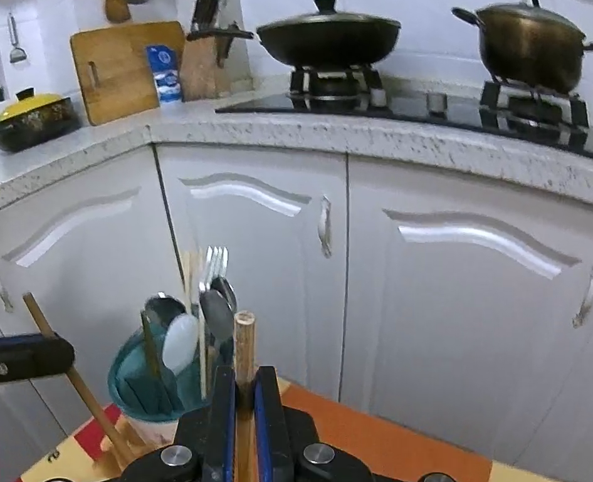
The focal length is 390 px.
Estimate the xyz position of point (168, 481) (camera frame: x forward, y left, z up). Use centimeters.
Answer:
(6.5, 2.5, -4.9)

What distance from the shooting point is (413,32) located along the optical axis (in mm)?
929

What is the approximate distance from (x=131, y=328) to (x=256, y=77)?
909mm

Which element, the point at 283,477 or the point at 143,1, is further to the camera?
the point at 143,1

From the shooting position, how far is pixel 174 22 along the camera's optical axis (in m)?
1.070

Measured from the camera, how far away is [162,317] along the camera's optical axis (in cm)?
35.0

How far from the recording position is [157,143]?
79.2 centimetres

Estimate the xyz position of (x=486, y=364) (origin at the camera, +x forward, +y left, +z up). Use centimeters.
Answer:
(59.6, -34.1, -20.3)

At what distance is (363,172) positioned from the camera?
0.586 metres

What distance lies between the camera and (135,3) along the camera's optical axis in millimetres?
955

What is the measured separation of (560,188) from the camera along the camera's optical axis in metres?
0.411

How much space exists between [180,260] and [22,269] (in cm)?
41.8

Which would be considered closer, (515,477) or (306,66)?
(515,477)

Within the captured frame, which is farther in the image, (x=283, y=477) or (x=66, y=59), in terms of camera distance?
(x=66, y=59)

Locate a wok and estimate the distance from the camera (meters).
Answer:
[326, 36], 0.689 meters

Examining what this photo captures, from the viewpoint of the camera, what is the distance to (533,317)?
517 millimetres

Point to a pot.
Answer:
(530, 39)

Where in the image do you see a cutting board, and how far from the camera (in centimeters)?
(122, 68), 95.0 centimeters

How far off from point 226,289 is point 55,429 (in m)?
0.711

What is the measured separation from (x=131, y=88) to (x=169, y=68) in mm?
130
